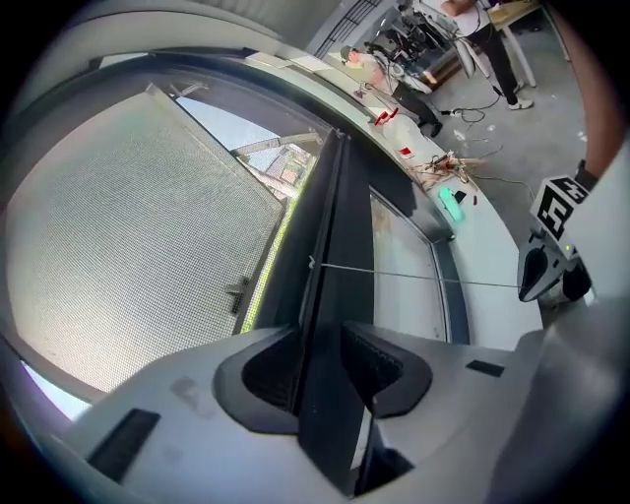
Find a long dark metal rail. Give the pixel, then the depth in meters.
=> <333, 227>, 0.15 m
